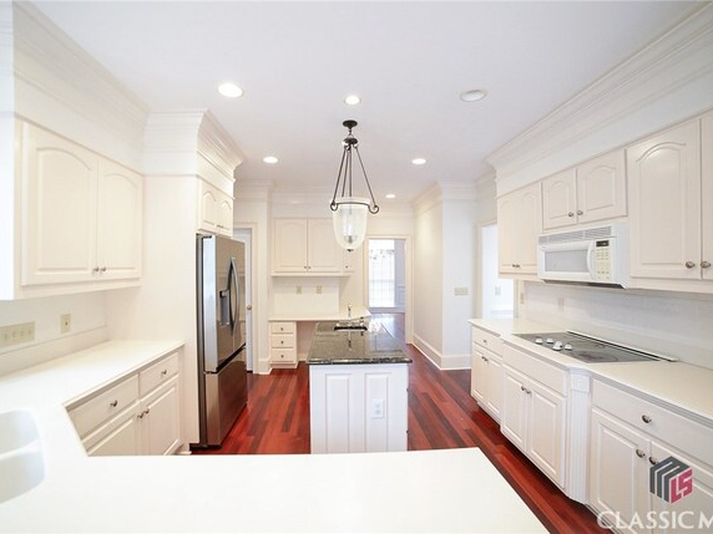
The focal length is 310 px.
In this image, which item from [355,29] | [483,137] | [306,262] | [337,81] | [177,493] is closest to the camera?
[177,493]

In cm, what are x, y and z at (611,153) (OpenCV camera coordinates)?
(162, -72, 202)

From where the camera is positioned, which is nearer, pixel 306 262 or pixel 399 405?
pixel 399 405

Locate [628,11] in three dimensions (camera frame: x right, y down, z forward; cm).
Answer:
(124, -116, 144)

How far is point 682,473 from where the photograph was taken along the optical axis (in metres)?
1.32

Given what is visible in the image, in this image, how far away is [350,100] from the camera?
2154 millimetres

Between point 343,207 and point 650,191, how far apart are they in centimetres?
178

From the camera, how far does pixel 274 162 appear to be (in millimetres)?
3488

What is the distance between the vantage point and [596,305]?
97.2 inches

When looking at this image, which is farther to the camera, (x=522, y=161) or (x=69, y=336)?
(x=522, y=161)

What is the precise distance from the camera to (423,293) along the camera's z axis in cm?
537

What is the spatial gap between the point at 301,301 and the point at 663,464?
4232 mm

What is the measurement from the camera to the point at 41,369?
5.80ft

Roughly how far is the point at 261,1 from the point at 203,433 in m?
2.87

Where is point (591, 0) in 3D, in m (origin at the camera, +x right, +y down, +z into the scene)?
(1.02, -1.16, 1.38)

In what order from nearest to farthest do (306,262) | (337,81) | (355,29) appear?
(355,29)
(337,81)
(306,262)

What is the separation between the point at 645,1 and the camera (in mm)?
1388

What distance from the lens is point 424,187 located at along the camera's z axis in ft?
15.1

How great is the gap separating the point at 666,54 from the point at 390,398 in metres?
2.45

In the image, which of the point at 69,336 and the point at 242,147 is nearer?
the point at 69,336

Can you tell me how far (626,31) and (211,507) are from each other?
2565 mm

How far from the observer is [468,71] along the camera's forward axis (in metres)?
1.86

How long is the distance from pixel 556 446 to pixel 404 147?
2658 millimetres
